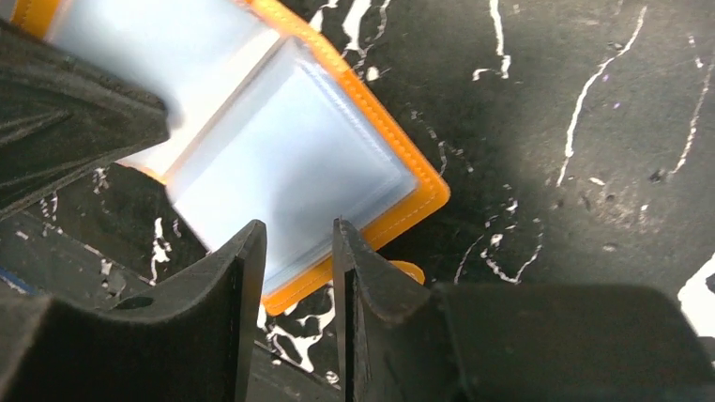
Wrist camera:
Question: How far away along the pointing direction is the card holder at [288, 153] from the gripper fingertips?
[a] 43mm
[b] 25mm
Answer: [b] 25mm

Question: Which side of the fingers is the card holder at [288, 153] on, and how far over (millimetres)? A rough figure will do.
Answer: left 3mm

